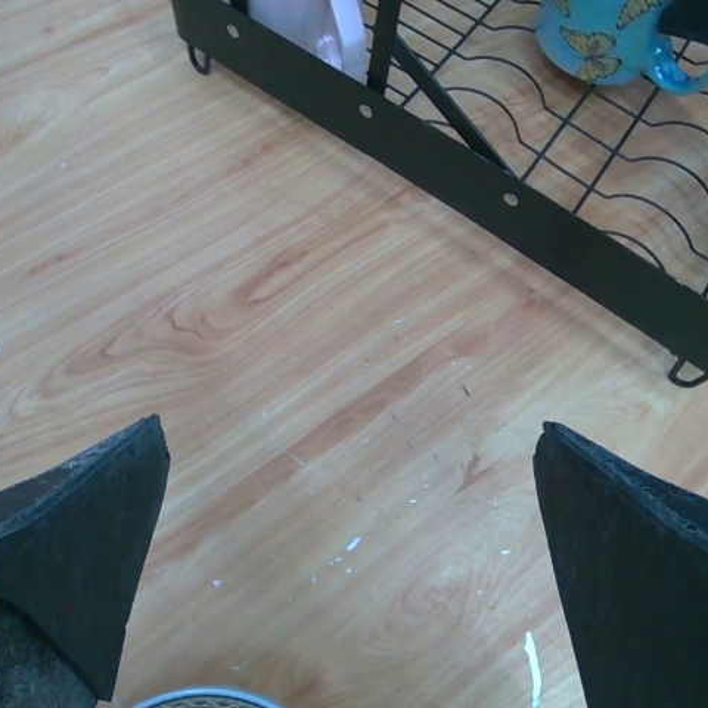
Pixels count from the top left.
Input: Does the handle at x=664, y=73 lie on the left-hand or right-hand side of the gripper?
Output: right
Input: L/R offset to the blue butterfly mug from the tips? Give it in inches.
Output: right 6.0 inches
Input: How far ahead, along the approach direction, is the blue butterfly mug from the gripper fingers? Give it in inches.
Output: 12.5 inches
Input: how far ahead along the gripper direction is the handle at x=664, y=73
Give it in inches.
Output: 12.1 inches
